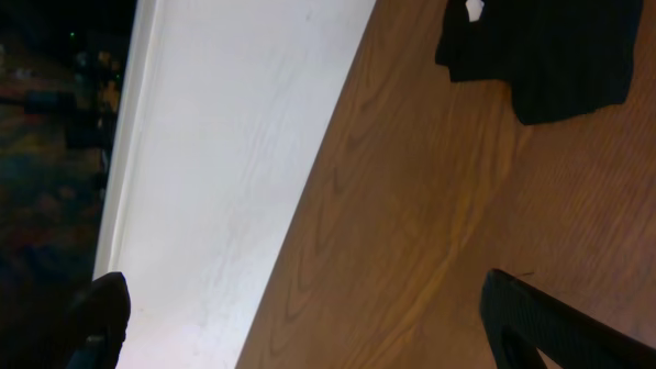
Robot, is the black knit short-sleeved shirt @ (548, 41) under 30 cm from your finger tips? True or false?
false

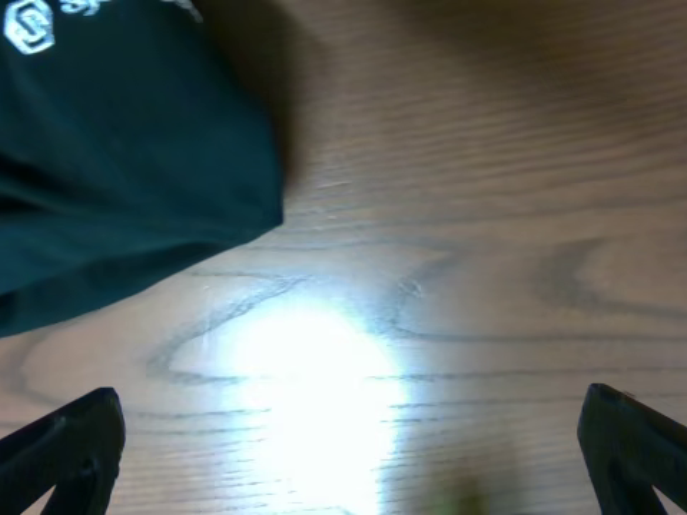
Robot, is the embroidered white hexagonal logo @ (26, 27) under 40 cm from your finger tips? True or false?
true

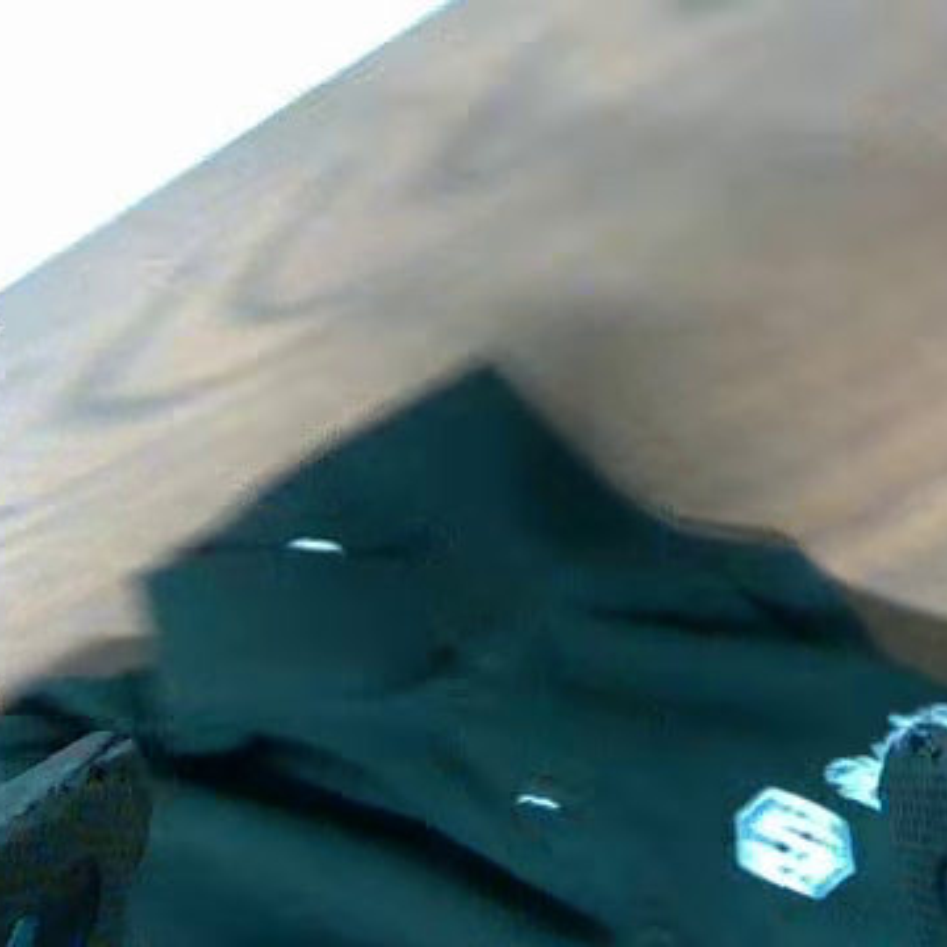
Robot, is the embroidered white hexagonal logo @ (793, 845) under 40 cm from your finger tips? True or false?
true

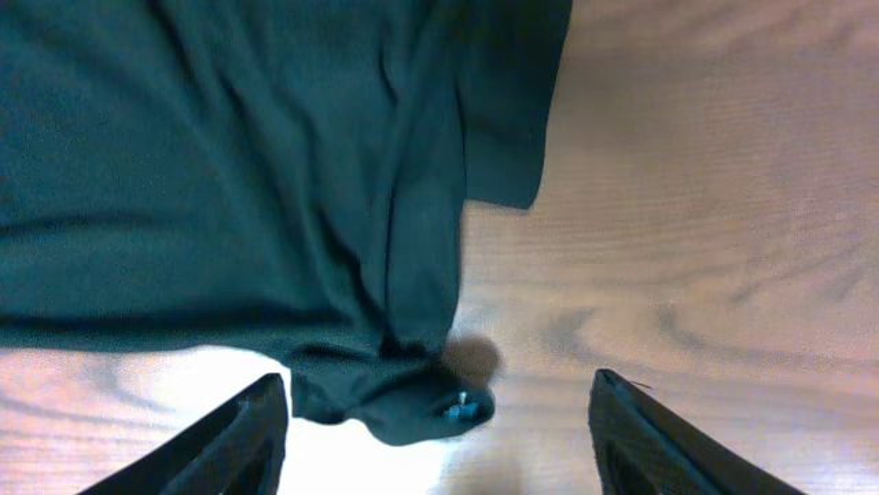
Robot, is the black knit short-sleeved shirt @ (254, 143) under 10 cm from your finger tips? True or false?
false

